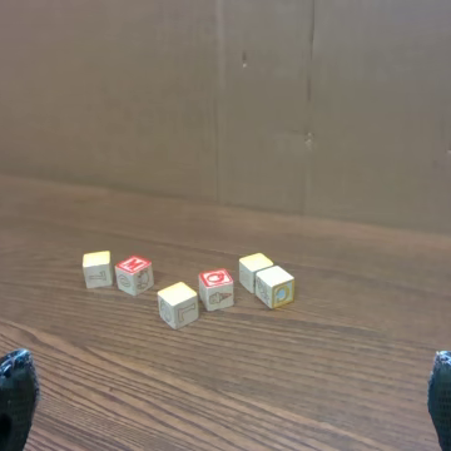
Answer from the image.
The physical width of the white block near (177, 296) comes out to 4.0 cm.
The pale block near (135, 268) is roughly 3.9 cm across.
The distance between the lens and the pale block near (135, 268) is 45.1 cm.
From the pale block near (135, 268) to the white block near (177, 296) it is 7.4 cm.
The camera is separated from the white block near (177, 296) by 40.2 cm.
